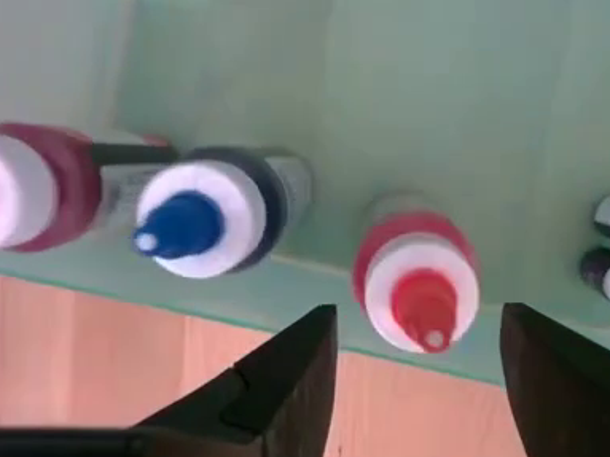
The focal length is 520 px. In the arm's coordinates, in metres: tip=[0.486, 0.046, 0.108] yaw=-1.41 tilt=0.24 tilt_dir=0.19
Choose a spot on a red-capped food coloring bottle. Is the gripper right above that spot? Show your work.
Red-capped food coloring bottle: pixel (416, 284)
Spot straight below the gripper: (424, 326)
Gap right in the picture ≈ -0.001 m
Gap up in the picture ≈ 0.008 m
Picture right, in the arm's axes = (cos(yaw), sin(yaw)) = (cos(-1.41), sin(-1.41)) = (0.160, -0.987)
Picture up, in the arm's axes = (-sin(yaw), cos(yaw)) = (0.987, 0.160)
Move = gap right × picture right + gap up × picture up = -0.001 × (0.160, -0.987) + 0.008 × (0.987, 0.160) = (0.008, 0.002) m
Goal = tip + move = (0.486, 0.046) + (0.008, 0.002) = (0.494, 0.048) m
Length of the move = √(0.008² + 0.002²) = 0.008 m
Lined up (within 0.02 m)? 0.008 < 0.02, so yes
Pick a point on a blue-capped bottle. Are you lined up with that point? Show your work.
Blue-capped bottle: pixel (195, 222)
Spot straight below the gripper: (424, 326)
Gap right in the picture ≈ -0.048 m
Gap up in the picture ≈ 0.022 m
Picture right, in the arm's axes = (cos(yaw), sin(yaw)) = (cos(-1.41), sin(-1.41)) = (0.160, -0.987)
Picture up, in the arm's axes = (-sin(yaw), cos(yaw)) = (0.987, 0.160)
Move = gap right × picture right + gap up × picture up = -0.048 × (0.160, -0.987) + 0.022 × (0.987, 0.160) = (0.014, 0.051) m
Goal = tip + move = (0.486, 0.046) + (0.014, 0.051) = (0.500, 0.097) m
Length of the move = √(0.014² + 0.051²) = 0.053 m
Lined up (within 0.02 m)? 0.053 ≥ 0.02, so no
